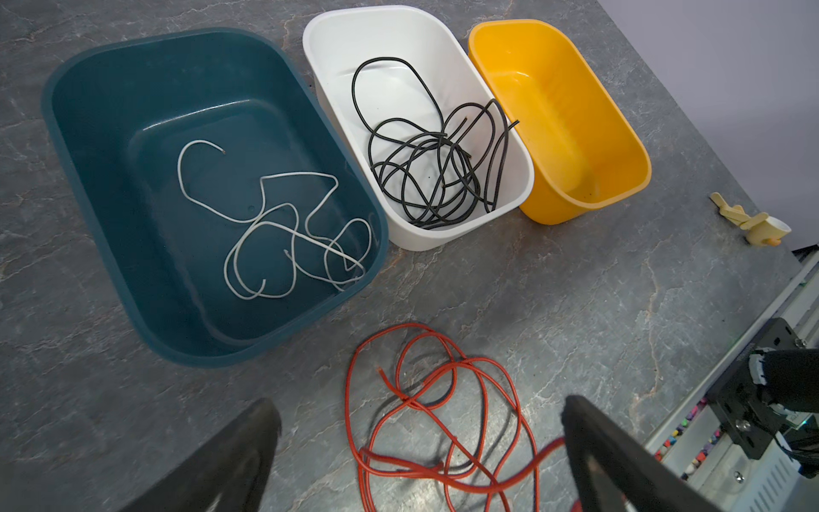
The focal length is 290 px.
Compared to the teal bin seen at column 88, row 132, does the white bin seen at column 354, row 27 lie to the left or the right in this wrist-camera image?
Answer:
right
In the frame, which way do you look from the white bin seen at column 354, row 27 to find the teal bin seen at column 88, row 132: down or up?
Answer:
down
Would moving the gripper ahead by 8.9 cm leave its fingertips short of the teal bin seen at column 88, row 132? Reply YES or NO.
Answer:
YES
